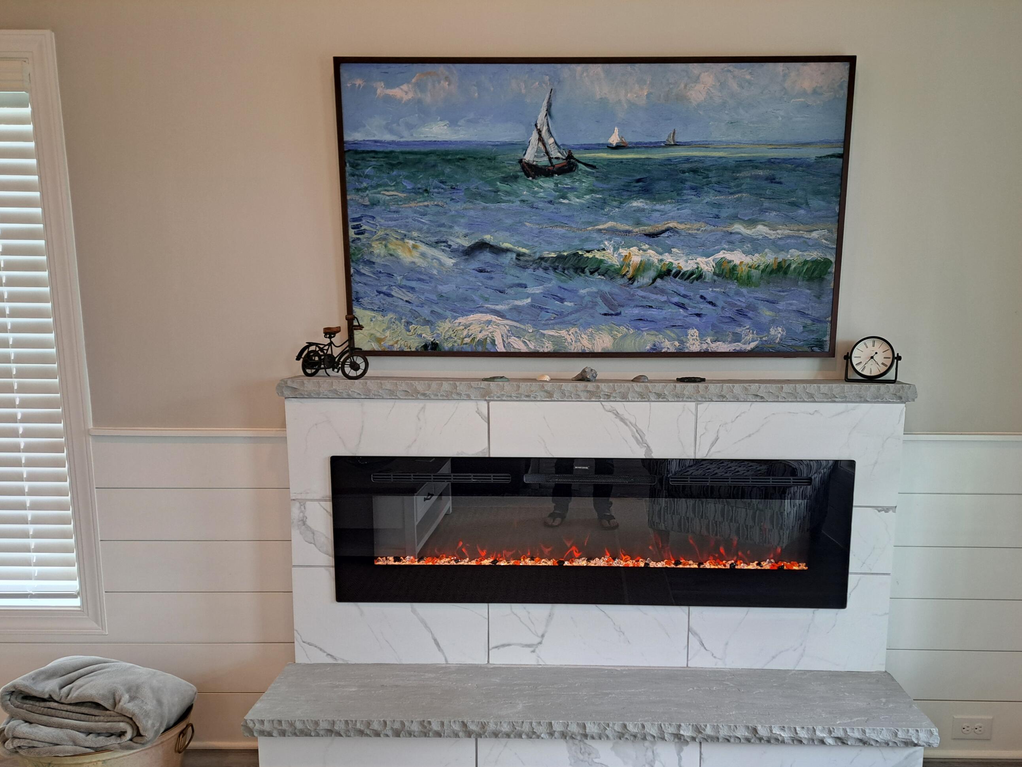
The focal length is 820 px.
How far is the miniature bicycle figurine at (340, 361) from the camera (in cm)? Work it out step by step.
Edge pixels: (296, 358), (367, 358)
True size ≈ 20.8 cm
Apparent size = 367 − 296 = 71 px
Distance = focal length × true size / apparent size = 820 × 20.8 / 71 = 240.2 cm
